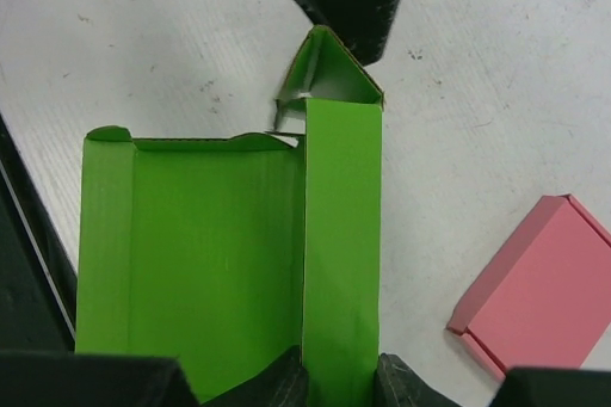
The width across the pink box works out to 87 millimeters.
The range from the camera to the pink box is 307 millimeters.
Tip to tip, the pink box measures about 125 millimeters.
